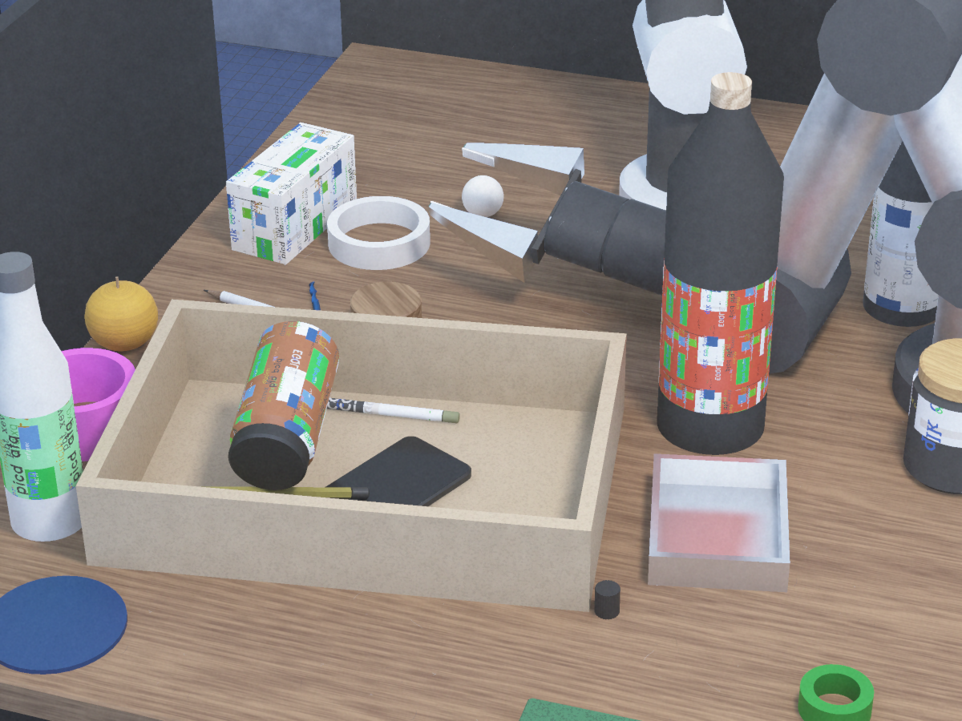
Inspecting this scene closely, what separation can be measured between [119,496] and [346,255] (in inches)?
18.29

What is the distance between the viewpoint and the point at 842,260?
1840 mm

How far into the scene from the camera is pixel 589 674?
1514 millimetres

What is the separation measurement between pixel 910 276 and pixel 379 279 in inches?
18.66

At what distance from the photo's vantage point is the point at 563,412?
5.824 feet

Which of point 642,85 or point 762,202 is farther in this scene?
point 642,85

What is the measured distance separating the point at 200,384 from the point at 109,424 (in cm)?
17.9

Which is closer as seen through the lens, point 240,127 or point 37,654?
point 37,654

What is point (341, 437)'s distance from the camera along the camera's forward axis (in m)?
1.749

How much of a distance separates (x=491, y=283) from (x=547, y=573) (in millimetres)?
455

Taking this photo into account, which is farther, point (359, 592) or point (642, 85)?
point (642, 85)

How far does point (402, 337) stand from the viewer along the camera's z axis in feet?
5.787

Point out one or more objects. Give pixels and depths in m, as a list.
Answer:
- ball (483, 195): 2.024 m
- jar (283, 405): 1.612 m

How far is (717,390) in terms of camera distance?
169.5 cm

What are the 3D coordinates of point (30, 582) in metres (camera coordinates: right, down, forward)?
(-0.334, 0.165, 1.598)

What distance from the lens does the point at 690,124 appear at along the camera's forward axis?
197.2 centimetres

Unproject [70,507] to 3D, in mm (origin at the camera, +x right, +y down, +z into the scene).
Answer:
(-313, 112, 1639)

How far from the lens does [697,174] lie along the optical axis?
63.26 inches
